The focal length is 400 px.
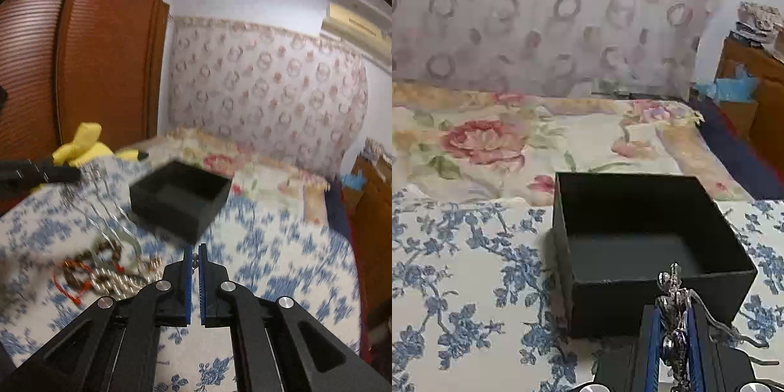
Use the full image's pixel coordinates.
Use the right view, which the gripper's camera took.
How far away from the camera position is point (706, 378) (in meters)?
0.080

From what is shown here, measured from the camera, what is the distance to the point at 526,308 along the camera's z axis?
27.9 centimetres

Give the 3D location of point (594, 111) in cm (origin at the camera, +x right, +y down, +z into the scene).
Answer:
(1.7, -29.5, 137.6)

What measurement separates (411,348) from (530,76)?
1993 mm

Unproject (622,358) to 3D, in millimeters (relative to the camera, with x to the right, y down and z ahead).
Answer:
(8, 42, 96)

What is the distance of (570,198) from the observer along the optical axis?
33.7cm

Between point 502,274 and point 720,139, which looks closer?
point 502,274

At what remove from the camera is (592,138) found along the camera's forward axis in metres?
1.212

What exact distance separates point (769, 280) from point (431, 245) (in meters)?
0.301

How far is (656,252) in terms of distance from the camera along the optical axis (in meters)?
0.345

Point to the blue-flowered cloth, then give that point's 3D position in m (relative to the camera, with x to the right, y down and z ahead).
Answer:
(404, 333), at (-0.133, 0.091, 0.245)

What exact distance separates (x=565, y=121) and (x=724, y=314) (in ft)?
3.572

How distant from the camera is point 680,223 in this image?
36.4 centimetres

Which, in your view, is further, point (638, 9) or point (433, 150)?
point (638, 9)

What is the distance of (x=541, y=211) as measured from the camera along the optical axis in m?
0.379

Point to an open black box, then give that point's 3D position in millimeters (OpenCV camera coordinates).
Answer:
[648,244], at (54, 44, 354)

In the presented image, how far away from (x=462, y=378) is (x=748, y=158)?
46.95 inches

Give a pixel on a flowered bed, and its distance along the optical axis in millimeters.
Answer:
(481, 139), 1127 millimeters

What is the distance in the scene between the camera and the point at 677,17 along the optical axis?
1.996m

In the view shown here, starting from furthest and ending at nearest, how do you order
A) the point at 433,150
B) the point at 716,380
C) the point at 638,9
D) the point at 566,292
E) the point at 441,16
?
the point at 638,9 → the point at 441,16 → the point at 433,150 → the point at 566,292 → the point at 716,380

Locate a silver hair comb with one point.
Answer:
(674, 333)
